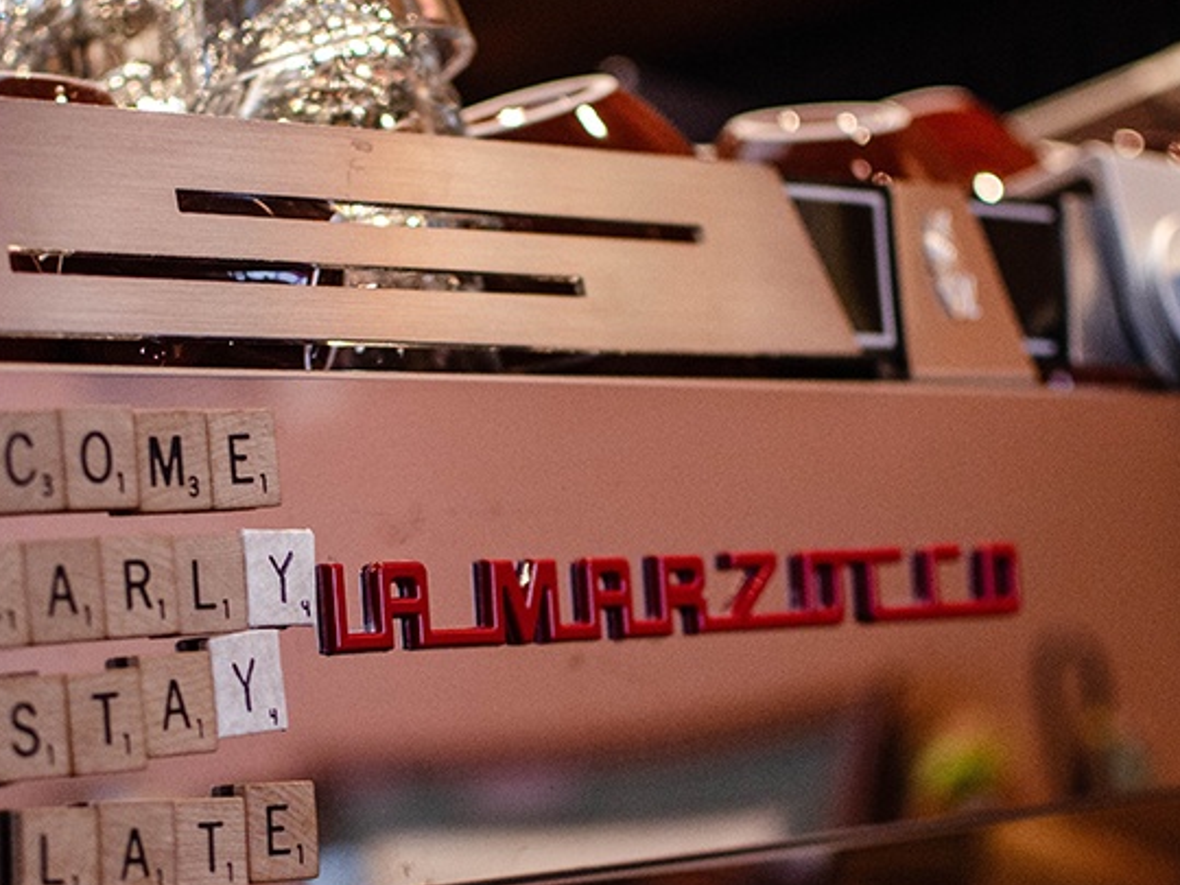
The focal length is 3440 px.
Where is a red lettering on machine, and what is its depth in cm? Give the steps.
Pixel: (663, 595)
Edge pixels: (315, 615), (1017, 575)
Apparent size = √((1017 − 315)² + (615 − 575)²) = 703 px
Actual size ≈ 17.0 cm
Distance = focal length × actual size ÷ apparent size = 3440 × 17.0 ÷ 703 = 83.2 cm
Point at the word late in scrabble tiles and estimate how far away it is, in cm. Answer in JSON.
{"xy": [156, 851], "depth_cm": 72.9}
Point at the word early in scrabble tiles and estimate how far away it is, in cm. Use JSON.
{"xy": [119, 588], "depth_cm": 73.1}
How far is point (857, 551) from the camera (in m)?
0.880
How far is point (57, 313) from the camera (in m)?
0.738
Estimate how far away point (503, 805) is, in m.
0.794
